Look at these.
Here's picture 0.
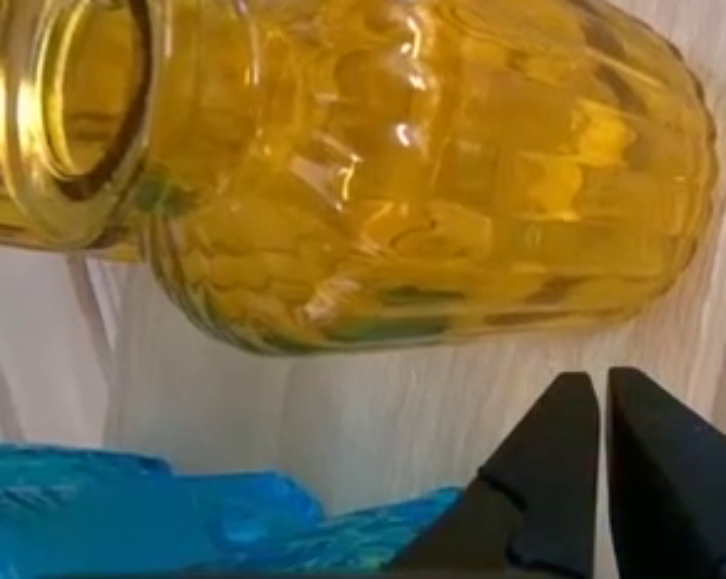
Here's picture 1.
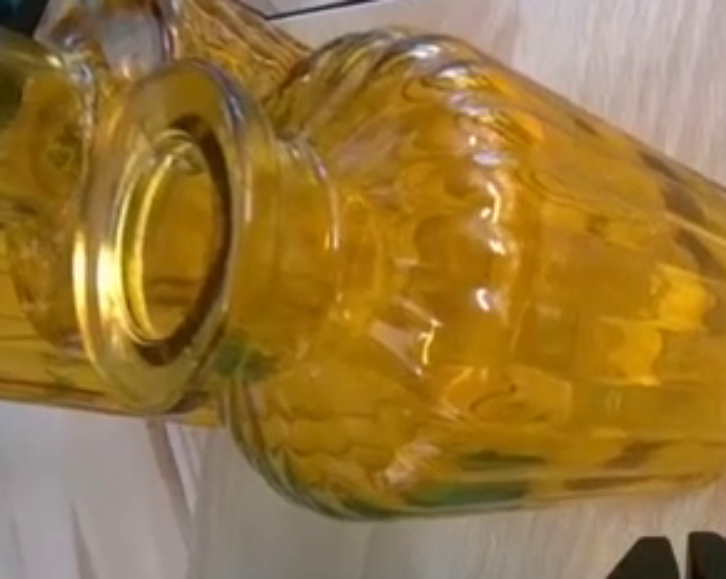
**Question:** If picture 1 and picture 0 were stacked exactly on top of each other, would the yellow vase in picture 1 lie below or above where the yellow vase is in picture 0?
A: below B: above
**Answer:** A: below

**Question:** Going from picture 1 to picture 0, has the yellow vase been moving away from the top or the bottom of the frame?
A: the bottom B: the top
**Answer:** A: the bottom

